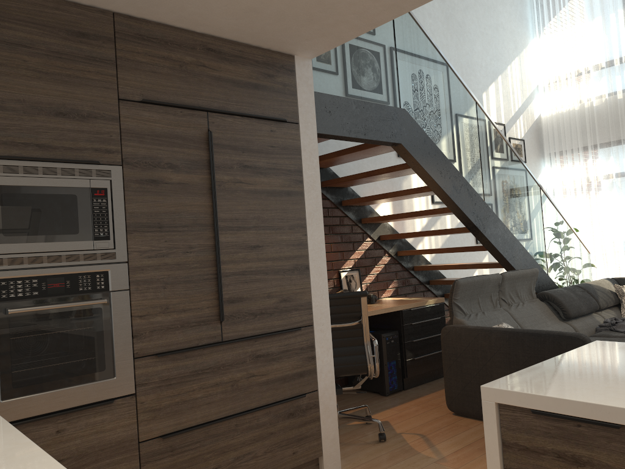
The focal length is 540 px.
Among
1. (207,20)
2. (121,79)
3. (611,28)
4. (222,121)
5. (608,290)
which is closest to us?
(121,79)

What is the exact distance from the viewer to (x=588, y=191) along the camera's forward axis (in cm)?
752

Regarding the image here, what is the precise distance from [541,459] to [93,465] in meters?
1.74

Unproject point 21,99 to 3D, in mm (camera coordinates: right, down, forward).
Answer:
(-1155, -537, 2149)

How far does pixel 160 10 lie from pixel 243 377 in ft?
5.87

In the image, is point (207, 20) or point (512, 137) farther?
point (512, 137)

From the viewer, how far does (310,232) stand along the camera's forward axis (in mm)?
3098

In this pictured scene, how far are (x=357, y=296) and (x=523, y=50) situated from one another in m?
6.05

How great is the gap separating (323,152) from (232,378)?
286 cm

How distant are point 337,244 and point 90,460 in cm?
323

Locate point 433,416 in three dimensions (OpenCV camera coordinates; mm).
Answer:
(887, 1333, 3962)

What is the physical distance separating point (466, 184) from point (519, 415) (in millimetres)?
3224

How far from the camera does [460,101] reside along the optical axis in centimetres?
458

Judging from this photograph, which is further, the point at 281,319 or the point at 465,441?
the point at 465,441

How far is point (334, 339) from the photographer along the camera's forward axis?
140 inches

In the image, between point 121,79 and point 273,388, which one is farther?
point 273,388

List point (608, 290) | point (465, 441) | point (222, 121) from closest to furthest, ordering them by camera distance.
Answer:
point (222, 121), point (465, 441), point (608, 290)

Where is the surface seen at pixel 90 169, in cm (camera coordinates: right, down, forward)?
(-95, -28, 231)

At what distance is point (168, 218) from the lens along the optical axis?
253 cm

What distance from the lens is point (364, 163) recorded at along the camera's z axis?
5.43m

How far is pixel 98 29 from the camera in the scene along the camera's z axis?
7.79 feet

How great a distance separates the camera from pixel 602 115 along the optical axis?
7.24 metres

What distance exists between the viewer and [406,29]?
416cm
